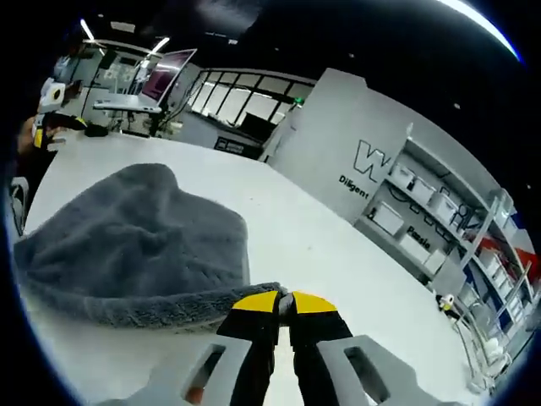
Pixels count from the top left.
- Which of the spot at (x=296, y=82) and the spot at (x=299, y=282) is the camera farther from?
- The spot at (x=296, y=82) lies farther out.
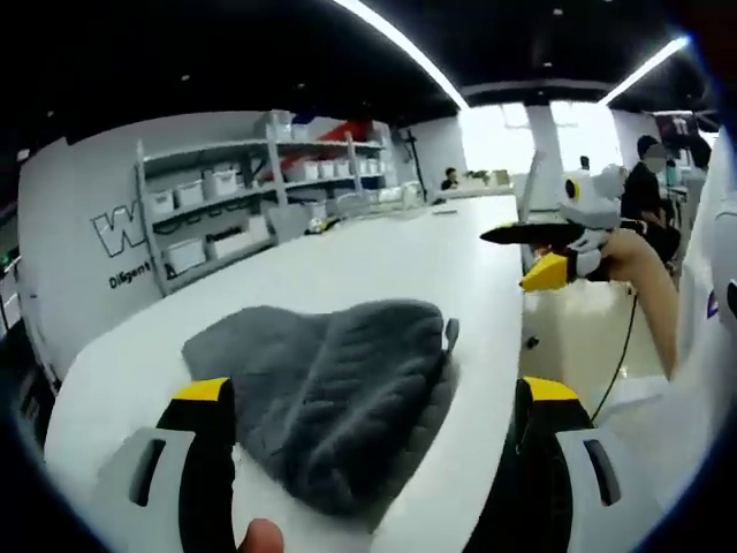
- Which of the spot at (x=192, y=323) and the spot at (x=492, y=105) is the camera farther from?
- The spot at (x=492, y=105) lies farther out.
